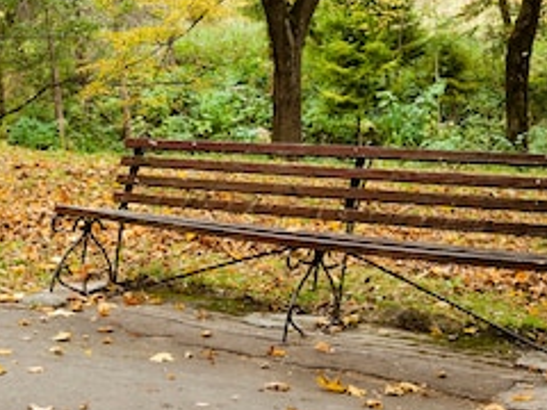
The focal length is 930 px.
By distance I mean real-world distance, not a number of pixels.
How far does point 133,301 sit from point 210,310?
59 cm

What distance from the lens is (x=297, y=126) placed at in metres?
11.2

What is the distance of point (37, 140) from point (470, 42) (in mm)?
10483

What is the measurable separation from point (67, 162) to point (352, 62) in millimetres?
9586

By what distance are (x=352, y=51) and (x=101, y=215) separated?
13.8 m

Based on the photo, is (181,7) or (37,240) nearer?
(37,240)

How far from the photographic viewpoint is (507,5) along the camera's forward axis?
1952 cm

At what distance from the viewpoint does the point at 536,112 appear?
69.3 feet

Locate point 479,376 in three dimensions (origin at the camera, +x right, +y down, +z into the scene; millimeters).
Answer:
(1149, 962, 5470)

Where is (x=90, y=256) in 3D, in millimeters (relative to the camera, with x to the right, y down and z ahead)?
(-1543, 429, 7761)

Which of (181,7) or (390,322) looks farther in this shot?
(181,7)

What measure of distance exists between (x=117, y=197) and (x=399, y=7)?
45.7 feet

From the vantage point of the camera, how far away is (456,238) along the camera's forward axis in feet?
31.9

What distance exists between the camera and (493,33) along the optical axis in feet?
67.3

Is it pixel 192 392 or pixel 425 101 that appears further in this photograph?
pixel 425 101

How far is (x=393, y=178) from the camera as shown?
6.44m

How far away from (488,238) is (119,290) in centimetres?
409

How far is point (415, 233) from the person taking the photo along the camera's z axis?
972 cm

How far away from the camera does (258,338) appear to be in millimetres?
6018

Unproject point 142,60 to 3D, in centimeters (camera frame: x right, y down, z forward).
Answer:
(-188, -208, 1317)

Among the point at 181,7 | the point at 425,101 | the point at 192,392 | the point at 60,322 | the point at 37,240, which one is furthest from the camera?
the point at 425,101

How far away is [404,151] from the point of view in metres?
6.80

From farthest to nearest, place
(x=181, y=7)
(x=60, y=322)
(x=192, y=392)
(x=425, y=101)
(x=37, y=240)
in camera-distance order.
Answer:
1. (x=425, y=101)
2. (x=181, y=7)
3. (x=37, y=240)
4. (x=60, y=322)
5. (x=192, y=392)
